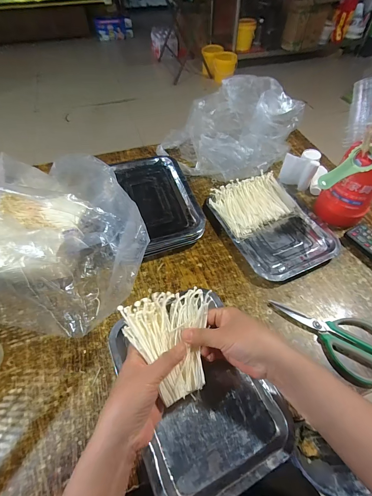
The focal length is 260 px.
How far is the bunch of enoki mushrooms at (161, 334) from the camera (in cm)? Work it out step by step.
Opposite edges: (165, 292), (166, 407)
Real size ≈ 14.7 cm
Size in the image = √((166 - 165)² + (407 - 292)²) = 115 px
Distance from the camera = focal length · real size / size in the image = 260 · 14.7 / 115 = 33.2 cm
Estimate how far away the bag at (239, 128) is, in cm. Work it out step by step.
Opposite edges: (267, 76), (189, 175)
Real size ≈ 31.9 cm
Size in the image = √((267 - 189)² + (175 - 76)²) = 126 px
Distance from the camera = focal length · real size / size in the image = 260 · 31.9 / 126 = 65.8 cm
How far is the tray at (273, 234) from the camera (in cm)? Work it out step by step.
Opposite edges: (236, 180), (304, 272)
Real size ≈ 23.9 cm
Size in the image = √((304 - 236)² + (272 - 180)²) = 114 px
Distance from the camera = focal length · real size / size in the image = 260 · 23.9 / 114 = 54.5 cm
